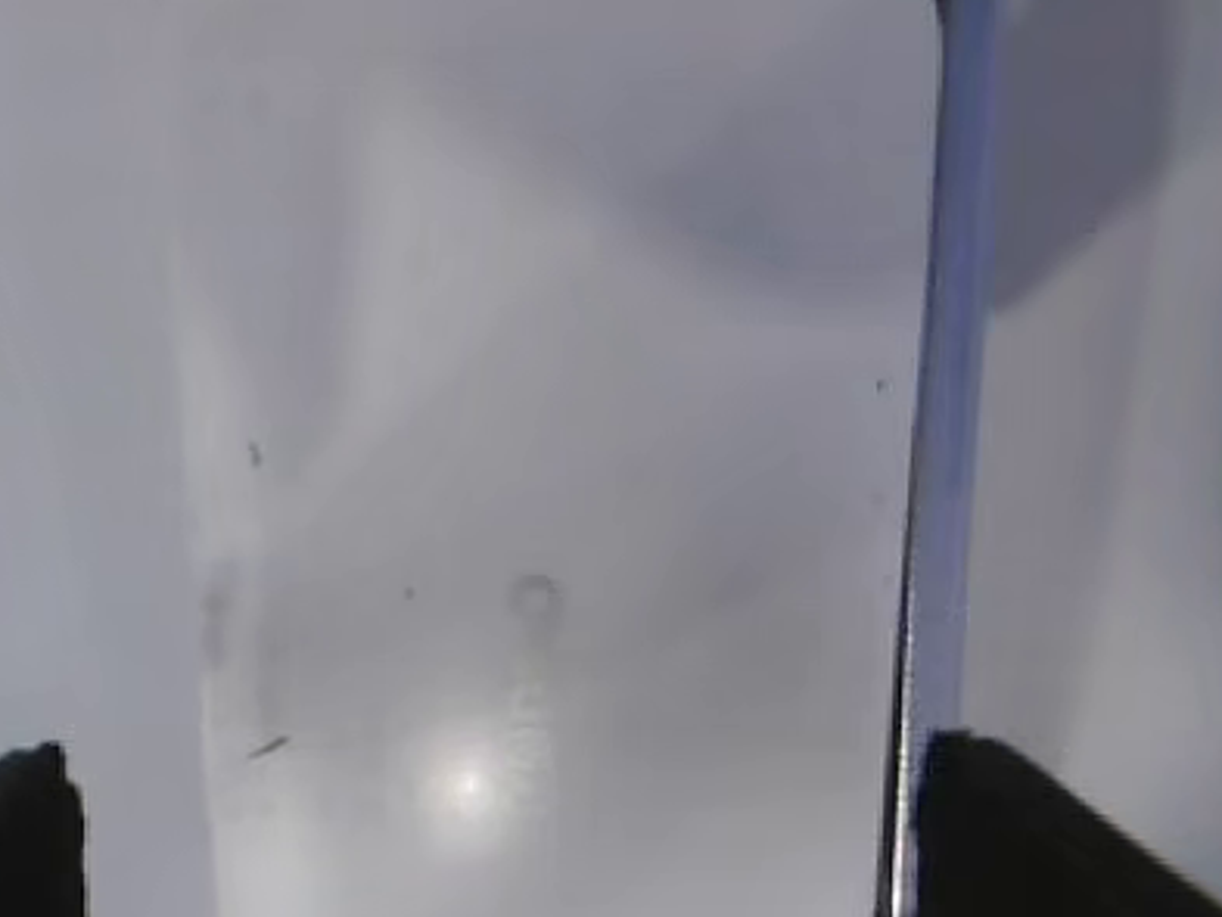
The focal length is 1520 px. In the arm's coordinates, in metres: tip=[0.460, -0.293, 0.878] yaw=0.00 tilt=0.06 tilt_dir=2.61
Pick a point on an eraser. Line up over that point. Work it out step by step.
Eraser: at (548, 511)
Where the gripper would land: (499, 684)
Error right in the picture ≈ 0.004 m
Error up in the picture ≈ 0.017 m
Picture right, in the arm's axes = (cos(yaw), sin(yaw)) = (cos(0.00), sin(0.00)) = (1.000, 0.000)
Picture up, in the arm's axes = (-sin(yaw), cos(yaw)) = (0.000, 1.000)
Move = error right × picture right + error up × picture up = 0.004 × (1.000, 0.000) + 0.017 × (0.000, 1.000) = (0.004, 0.017) m
New position = tip + move = (0.460, -0.293) + (0.004, 0.017) = (0.464, -0.276) m
Length of the move = √(0.004² + 0.017²) = 0.017 m
Lined up to begin with (within 0.02 m)? 0.017 < 0.02, so yes
